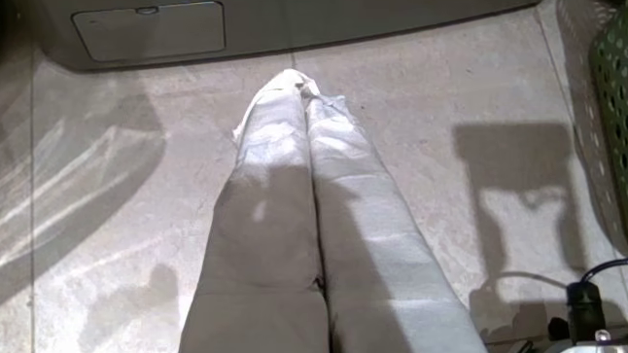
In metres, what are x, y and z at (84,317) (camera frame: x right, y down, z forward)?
(-0.252, 0.153, 0.675)

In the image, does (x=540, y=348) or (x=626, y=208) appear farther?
(x=626, y=208)

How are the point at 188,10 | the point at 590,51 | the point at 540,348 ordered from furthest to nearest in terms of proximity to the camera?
1. the point at 590,51
2. the point at 188,10
3. the point at 540,348

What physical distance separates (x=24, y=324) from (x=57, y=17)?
33.3 cm

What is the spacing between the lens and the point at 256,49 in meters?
0.76

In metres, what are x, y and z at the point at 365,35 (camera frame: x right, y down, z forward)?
(0.061, -0.178, 0.792)

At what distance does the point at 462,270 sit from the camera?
0.74 meters

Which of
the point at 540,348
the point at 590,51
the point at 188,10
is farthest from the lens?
the point at 590,51

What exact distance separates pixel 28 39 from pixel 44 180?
0.19 m

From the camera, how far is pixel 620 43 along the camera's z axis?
0.76 m

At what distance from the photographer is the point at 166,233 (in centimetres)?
71.4

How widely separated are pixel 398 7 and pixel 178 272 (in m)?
0.40

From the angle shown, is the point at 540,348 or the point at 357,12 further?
the point at 357,12

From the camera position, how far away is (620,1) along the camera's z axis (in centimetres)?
86.2

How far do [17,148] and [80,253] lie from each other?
0.504 ft

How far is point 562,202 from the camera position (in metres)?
0.78

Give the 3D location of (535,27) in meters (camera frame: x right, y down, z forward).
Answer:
(0.286, -0.197, 0.850)

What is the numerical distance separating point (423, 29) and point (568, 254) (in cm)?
32.2

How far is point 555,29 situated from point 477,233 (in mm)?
304

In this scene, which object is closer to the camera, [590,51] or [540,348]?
[540,348]

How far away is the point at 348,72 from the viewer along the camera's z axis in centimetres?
80.2

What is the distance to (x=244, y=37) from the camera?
73.3 centimetres

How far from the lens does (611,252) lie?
766 millimetres
